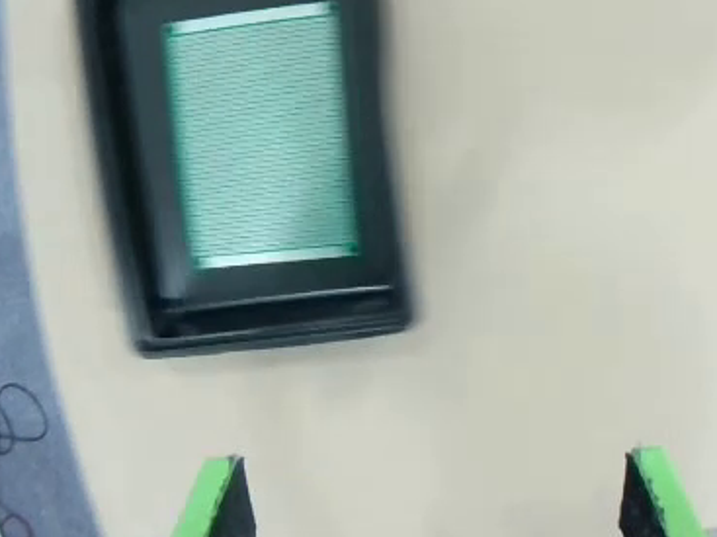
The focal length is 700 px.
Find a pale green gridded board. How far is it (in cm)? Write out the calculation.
Location: (254, 77)
Edge pixels: (249, 12), (271, 261)
Size in the image = √((271 - 249)² + (261 - 12)²) = 250 px
Real size ≈ 11.8 cm
Distance from the camera = focal length · real size / size in the image = 700 · 11.8 / 250 = 33.0 cm
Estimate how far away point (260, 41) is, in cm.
30.4
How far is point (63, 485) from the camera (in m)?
1.40
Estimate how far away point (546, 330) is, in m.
0.35
